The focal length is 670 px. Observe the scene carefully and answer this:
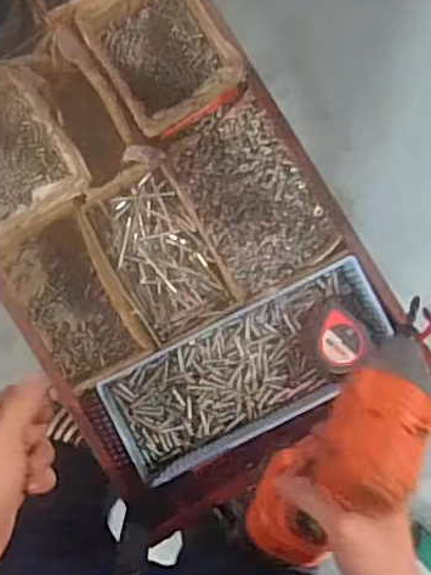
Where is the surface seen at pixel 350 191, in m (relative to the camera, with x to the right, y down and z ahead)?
(0.293, -0.211, 1.505)

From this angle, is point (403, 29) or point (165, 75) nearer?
point (165, 75)

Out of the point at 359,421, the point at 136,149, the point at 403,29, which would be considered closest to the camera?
the point at 359,421

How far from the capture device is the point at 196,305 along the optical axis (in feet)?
2.340

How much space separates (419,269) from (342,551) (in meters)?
1.108

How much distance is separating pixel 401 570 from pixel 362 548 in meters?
0.027

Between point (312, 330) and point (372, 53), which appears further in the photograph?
point (372, 53)

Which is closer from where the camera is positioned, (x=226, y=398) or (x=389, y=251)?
(x=226, y=398)

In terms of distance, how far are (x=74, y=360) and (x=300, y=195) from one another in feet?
1.002

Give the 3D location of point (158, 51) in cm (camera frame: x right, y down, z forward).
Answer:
(-6.4, -26.1, 74.5)

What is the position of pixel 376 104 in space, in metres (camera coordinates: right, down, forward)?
(0.346, -0.394, 1.492)

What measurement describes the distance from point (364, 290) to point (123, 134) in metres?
0.302

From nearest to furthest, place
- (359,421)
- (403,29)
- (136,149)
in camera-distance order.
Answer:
(359,421)
(136,149)
(403,29)

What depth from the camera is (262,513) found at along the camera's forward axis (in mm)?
554

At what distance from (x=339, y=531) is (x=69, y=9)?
0.556m

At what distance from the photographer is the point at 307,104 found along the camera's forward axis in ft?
4.554

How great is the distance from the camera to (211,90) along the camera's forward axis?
704 millimetres

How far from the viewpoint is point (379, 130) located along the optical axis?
1.500 metres

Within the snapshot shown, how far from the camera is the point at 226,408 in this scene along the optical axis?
28.72 inches

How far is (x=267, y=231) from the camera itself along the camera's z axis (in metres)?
0.740

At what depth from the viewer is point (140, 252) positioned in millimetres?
699

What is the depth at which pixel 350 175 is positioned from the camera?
1478mm

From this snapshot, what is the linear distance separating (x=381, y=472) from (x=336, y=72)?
122.6 centimetres
